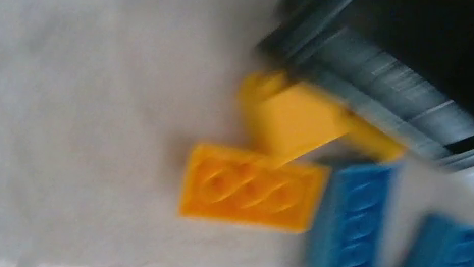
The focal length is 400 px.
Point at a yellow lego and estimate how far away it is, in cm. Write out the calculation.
Pixel: (233, 184)
Opposite edges: (248, 223), (260, 154)
Size in the image = sqrt((260 - 248)^2 + (223 - 154)^2) = 70 px
Actual size: about 3.2 cm
Distance from the camera = focal length * actual size / size in the image = 400 * 3.2 / 70 = 18.3 cm
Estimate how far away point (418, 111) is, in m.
0.17
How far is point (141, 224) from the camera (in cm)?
19.2
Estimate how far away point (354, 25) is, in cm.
14.1
